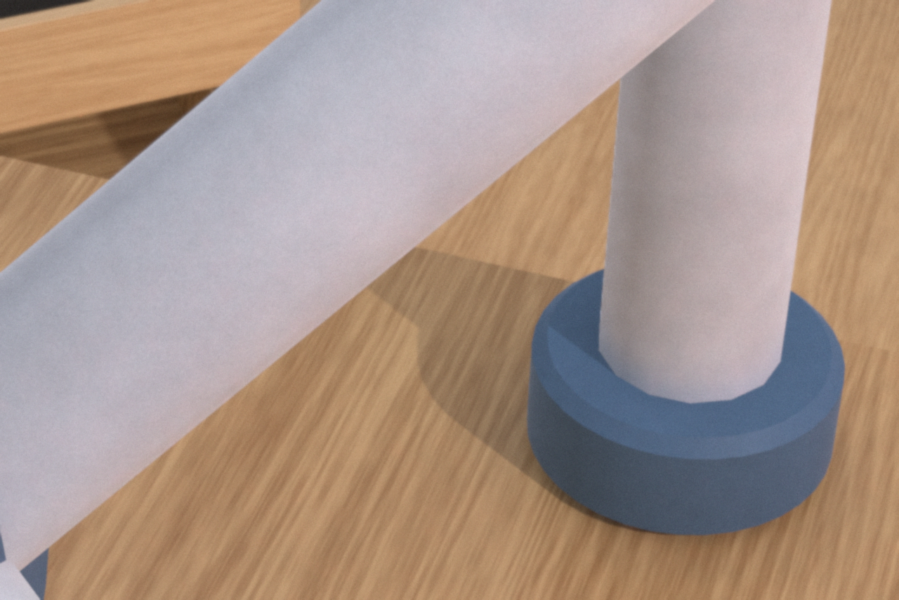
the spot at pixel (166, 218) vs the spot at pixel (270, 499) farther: spot at pixel (270, 499)
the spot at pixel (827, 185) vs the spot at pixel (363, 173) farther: spot at pixel (827, 185)
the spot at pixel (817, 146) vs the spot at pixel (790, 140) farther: spot at pixel (817, 146)
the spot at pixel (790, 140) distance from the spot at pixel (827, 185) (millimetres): 1596
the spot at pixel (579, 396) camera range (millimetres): 700
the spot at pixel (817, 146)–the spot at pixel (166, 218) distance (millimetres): 1800
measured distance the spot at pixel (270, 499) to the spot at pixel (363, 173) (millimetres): 220
